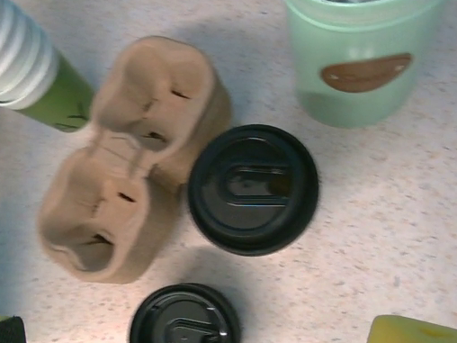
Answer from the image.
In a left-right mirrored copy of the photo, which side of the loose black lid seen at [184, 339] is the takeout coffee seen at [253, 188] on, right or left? Left.
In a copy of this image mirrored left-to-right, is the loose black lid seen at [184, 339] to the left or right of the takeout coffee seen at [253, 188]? Right.
